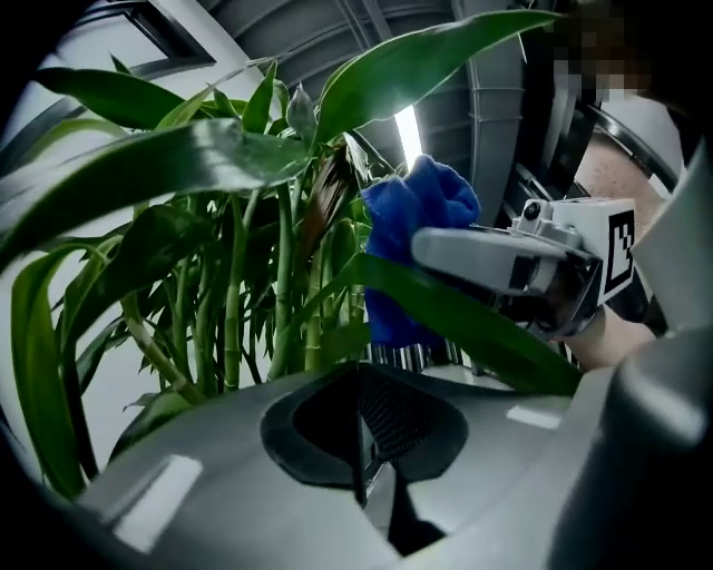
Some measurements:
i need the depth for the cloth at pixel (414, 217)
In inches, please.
3.9 inches

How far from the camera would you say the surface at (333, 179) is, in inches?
6.1 inches

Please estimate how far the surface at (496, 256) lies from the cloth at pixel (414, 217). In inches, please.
2.1 inches

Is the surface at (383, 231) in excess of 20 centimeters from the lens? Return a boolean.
false

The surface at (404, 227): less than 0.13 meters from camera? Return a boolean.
true

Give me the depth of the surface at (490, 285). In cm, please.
8.3 centimeters

